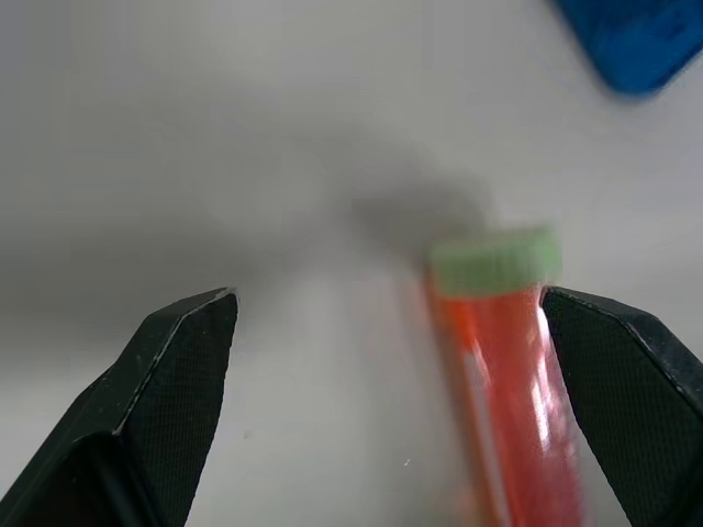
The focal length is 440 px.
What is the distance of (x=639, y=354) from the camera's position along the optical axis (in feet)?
0.220

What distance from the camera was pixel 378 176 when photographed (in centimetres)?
13.2

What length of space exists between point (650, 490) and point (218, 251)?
0.348 ft

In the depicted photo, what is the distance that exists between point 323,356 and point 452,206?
0.207 feet

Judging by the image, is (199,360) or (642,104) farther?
(642,104)

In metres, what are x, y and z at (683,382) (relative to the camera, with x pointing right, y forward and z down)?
(0.048, 0.060, 0.017)

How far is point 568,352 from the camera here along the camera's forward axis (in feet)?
0.294

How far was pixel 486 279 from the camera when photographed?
5.32 inches

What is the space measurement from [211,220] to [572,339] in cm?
9.4

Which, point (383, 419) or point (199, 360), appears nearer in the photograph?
point (199, 360)

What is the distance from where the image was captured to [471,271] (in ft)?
0.446

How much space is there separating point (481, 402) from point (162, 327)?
11.2cm

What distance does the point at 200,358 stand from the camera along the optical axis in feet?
0.257

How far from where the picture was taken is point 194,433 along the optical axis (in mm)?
75

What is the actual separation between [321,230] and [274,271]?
1.9 cm

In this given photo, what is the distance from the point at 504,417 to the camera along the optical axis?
0.144 m

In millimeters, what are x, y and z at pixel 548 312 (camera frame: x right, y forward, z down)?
(45, 97, 11)

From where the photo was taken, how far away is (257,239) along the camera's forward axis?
121mm

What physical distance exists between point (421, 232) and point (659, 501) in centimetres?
9.1

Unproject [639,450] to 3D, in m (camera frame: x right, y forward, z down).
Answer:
(0.046, 0.067, 0.030)
